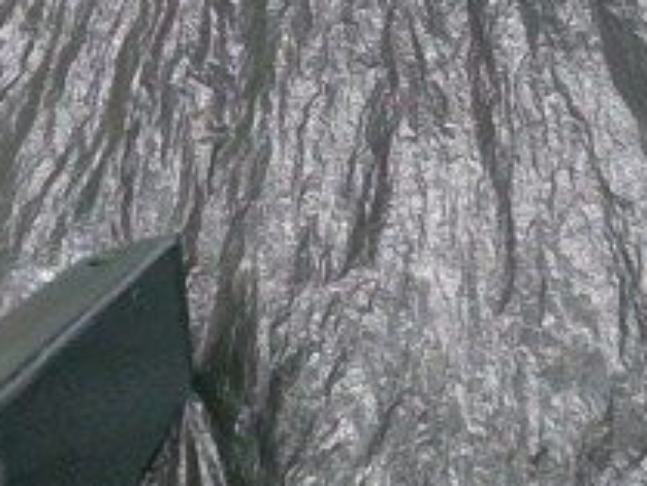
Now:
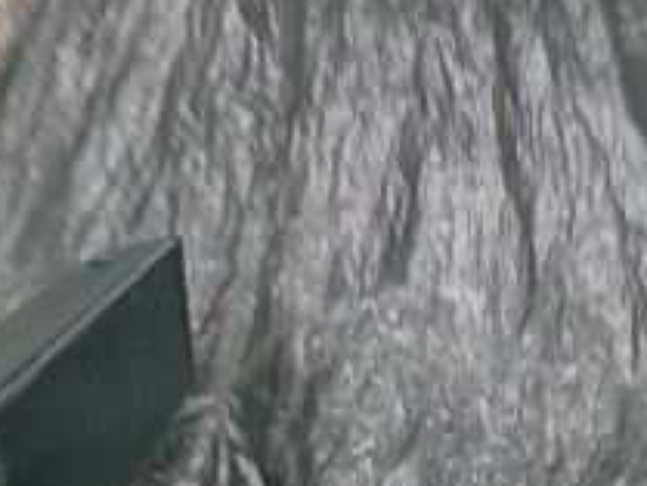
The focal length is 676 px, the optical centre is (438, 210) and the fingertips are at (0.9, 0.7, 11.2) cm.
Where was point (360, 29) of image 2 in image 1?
[326, 0]
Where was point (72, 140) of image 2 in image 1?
[16, 123]
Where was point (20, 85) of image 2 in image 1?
out of view
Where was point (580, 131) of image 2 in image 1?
[560, 100]
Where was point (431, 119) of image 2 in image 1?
[402, 91]
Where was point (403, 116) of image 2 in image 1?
[372, 88]
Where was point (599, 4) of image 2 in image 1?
out of view
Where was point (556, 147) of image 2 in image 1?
[534, 117]
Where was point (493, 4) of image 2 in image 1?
out of view
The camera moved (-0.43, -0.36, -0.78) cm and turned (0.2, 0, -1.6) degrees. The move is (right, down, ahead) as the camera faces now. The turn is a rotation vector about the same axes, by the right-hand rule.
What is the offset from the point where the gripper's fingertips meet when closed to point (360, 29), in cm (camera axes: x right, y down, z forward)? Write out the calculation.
In image 1: (326, 0)
Lens distortion: small
Corrected for the turn = (326, 0) rotated by (-0.2, 0, 1.6) degrees = (332, 0)
Disparity in y = 0 - 29 = -29 px
Pixels from centre = 0 - 210 = -210 px
Depth = (focal length * move down - pixels from centre * move ahead) / disparity = (676 * (-0.36) - (-210) * (-0.78)) / (-29) = (-243.36 - 163.8) / (-29) = -407.16 / (-29) = 14.0 cm
Right of the camera = (x - centre x) * depth / focal length = (360 - 438) * 14.0 / 676 = -1.6 cm
Down from the camera = (y - centre y) * depth / focal length = (29 - 210) * 14.0 / 676 = -3.7 cm
Offset = (right, down, depth) - fingertips = (-1.6, -3.7, 14.0) - (0.9, 0.7, 11.2) = (-2.5, -4.4, 2.8) cm
Between the fingers? no
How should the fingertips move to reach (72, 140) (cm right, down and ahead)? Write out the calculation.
In image 1: (16, 123)
Lens distortion: small
Corrected for the turn = (16, 123) rotated by (-0.2, 0, 1.6) degrees = (19, 114)
Disparity in x = 19 - 72 = -53 px
Pixels from centre = 19 - 438 = -419 px
Depth = (focal length * move right - pixels from centre * move ahead) / disparity = (676 * (-0.43) - (-419) * (-0.78)) / (-53) = (-290.68 - 326.82) / (-53) = -617.5 / (-53) = 11.7 cm
Right of the camera = (x - centre x) * depth / focal length = (72 - 438) * 11.7 / 676 = -6.3 cm
Down from the camera = (y - centre y) * depth / focal length = (140 - 210) * 11.7 / 676 = -1.2 cm
Offset = (right, down, depth) - fingertips = (-6.3, -1.2, 11.7) - (0.9, 0.7, 11.2) = (-7.2, -1.9, 0.5) cm
Between the fingers? no
